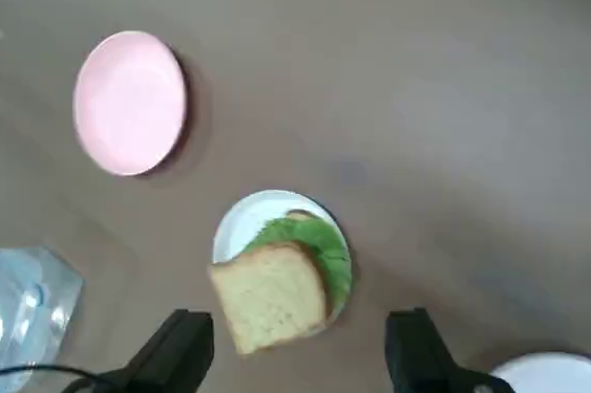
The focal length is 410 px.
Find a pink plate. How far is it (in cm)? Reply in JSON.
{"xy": [129, 90], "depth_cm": 58.6}
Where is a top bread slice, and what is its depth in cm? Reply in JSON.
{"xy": [272, 292], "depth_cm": 44.6}
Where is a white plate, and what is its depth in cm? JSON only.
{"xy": [540, 376], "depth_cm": 41.2}
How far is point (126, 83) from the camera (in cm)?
58.7
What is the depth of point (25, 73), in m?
0.671
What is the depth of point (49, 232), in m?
0.666
